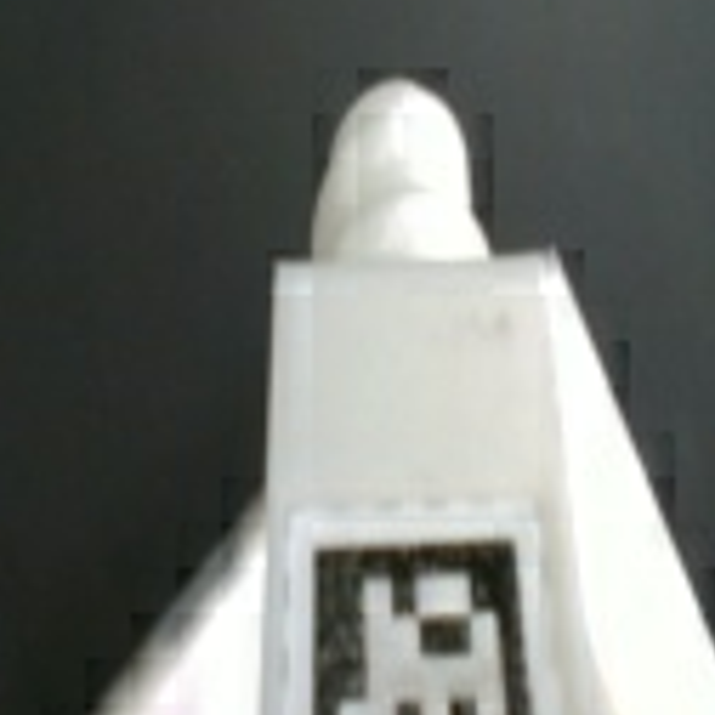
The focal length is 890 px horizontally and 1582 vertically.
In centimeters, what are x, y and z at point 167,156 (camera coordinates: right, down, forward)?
(-5.1, -3.0, 24.1)

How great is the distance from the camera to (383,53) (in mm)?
252

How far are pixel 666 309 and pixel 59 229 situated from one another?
0.568 feet

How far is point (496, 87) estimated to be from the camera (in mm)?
258

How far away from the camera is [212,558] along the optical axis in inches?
9.55

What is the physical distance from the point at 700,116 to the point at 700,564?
2.99 inches

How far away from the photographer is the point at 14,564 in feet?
0.765

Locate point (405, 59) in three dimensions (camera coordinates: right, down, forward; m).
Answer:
(0.014, -0.047, 0.253)

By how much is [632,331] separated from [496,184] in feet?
0.160

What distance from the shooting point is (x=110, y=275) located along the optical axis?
0.238 m

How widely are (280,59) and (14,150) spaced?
71 mm

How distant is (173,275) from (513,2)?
0.347 ft

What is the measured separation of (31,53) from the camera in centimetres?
23.5

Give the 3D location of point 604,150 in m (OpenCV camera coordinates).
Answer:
(0.072, -0.034, 0.264)

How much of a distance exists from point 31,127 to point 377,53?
93 mm

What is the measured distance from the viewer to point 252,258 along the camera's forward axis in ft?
0.804

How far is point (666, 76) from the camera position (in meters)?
0.268

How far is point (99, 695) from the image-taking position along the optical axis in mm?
237
